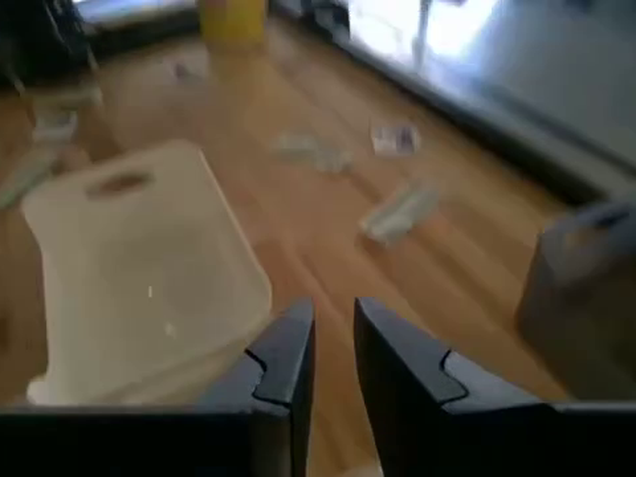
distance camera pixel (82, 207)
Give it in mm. 347 millimetres.
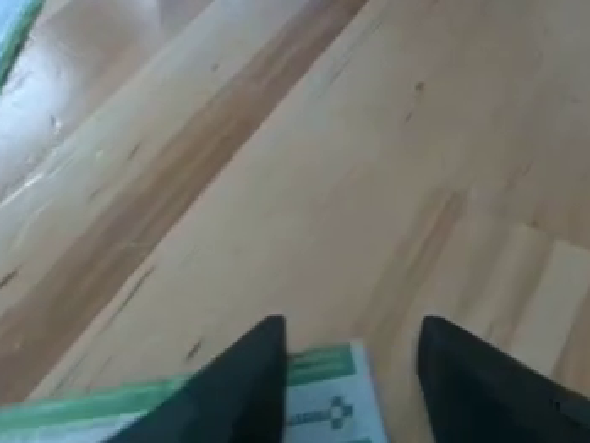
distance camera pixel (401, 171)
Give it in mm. 124 millimetres.
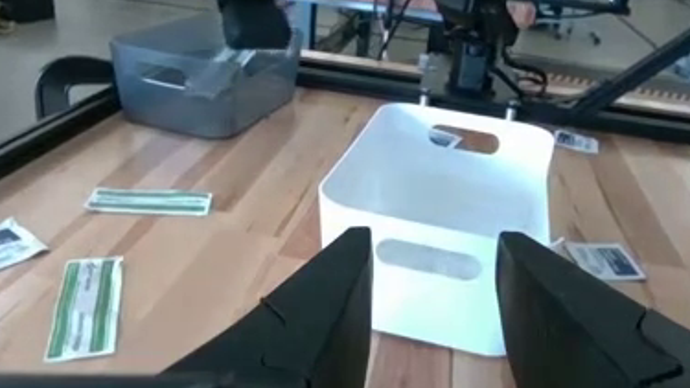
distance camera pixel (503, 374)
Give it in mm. 333 millimetres.
